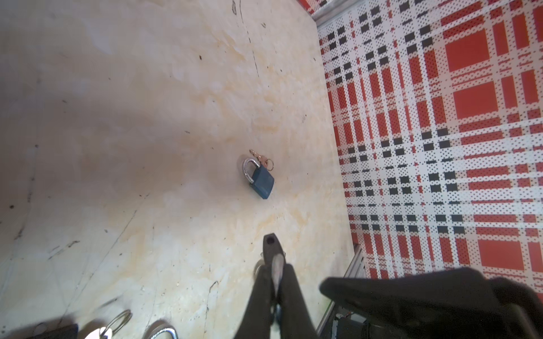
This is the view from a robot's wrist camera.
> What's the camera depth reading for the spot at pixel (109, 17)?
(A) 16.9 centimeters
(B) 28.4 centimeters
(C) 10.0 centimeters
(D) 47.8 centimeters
(A) 16.9 centimeters
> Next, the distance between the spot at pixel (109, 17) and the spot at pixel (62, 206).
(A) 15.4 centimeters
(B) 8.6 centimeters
(A) 15.4 centimeters
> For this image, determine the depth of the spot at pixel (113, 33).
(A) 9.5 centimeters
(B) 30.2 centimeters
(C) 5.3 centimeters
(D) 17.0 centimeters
(D) 17.0 centimeters
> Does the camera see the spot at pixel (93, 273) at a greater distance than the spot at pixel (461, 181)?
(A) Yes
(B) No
(B) No
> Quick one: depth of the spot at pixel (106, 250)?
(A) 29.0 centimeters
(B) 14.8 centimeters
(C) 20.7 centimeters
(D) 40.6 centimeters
(B) 14.8 centimeters
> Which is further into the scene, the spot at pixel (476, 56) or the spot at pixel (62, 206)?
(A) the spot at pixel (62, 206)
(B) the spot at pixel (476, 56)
(B) the spot at pixel (476, 56)
